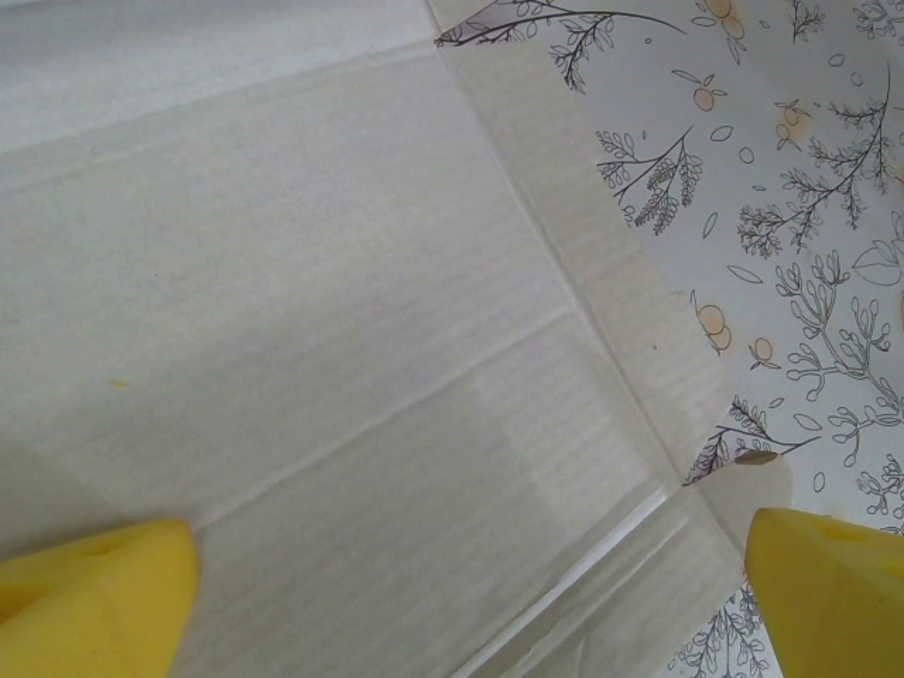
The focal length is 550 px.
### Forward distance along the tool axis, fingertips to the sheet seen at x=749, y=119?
5 in

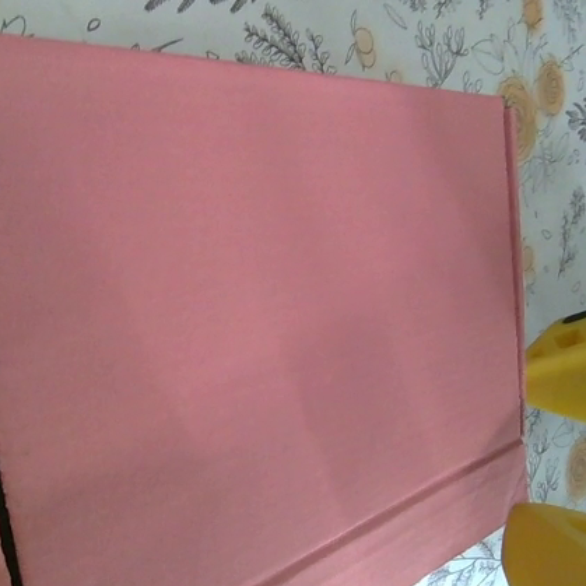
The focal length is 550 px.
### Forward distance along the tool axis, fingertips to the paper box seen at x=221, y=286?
2 in

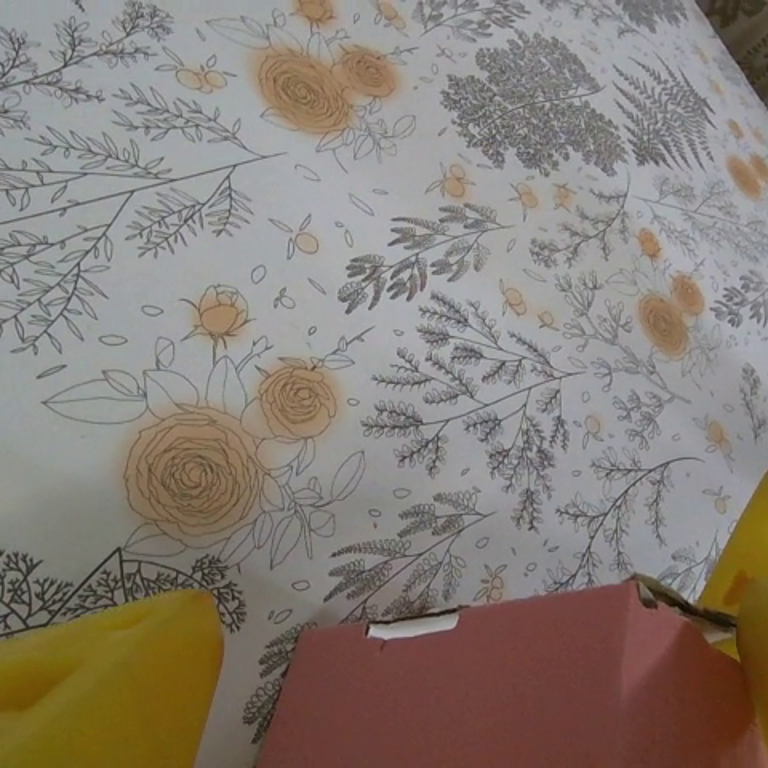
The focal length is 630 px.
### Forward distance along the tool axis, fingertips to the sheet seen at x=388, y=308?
7 in

